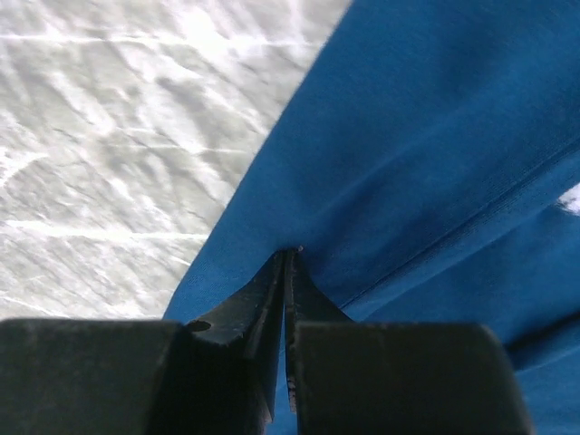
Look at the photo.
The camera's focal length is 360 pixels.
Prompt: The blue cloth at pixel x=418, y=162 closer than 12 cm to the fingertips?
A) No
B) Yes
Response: B)

